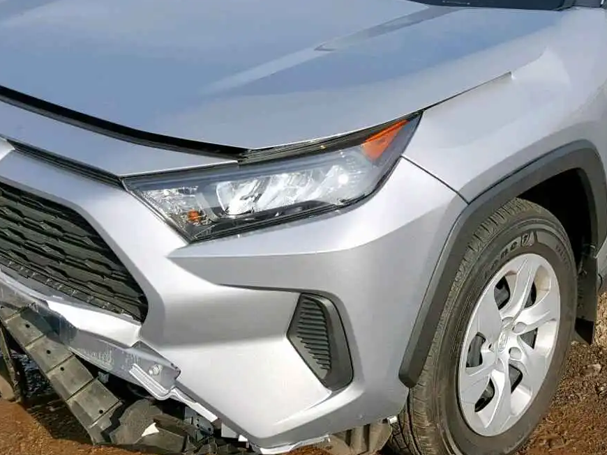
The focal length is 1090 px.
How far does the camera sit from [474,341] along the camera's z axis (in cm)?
295

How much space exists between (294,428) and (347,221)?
0.51m

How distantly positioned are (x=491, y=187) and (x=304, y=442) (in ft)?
2.56

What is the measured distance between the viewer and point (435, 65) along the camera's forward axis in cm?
273

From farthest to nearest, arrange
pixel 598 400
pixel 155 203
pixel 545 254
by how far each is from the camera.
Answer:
1. pixel 598 400
2. pixel 545 254
3. pixel 155 203

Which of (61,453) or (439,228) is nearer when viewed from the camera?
(439,228)

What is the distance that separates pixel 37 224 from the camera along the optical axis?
2687 mm

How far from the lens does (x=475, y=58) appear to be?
2.81m

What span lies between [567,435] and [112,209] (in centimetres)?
175

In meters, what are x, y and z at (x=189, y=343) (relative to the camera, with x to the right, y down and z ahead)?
(-0.26, 0.27, 2.53)

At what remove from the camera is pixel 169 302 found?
247cm

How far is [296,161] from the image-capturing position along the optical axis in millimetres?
2508

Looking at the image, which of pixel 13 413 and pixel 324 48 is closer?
pixel 324 48

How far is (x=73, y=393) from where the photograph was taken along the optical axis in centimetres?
283

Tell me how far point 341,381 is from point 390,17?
1100 millimetres

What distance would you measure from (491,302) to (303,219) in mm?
707

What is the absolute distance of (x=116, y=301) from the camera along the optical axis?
260cm

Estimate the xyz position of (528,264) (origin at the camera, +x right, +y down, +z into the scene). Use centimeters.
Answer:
(63, 10, 301)

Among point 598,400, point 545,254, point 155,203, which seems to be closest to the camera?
point 155,203

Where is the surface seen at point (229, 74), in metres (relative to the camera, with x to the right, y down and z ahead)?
(-0.18, -0.38, 2.73)

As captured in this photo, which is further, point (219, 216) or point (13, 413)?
point (13, 413)

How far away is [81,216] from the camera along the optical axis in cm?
252

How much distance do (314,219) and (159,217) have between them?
0.35m
